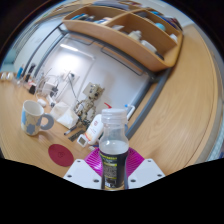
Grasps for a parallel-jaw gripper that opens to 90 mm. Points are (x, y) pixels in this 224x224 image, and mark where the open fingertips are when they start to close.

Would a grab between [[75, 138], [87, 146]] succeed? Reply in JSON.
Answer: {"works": true}

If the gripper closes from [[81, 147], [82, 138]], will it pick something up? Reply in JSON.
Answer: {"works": false, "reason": "blocked"}

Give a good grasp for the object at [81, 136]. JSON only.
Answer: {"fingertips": [[76, 137], [87, 147]]}

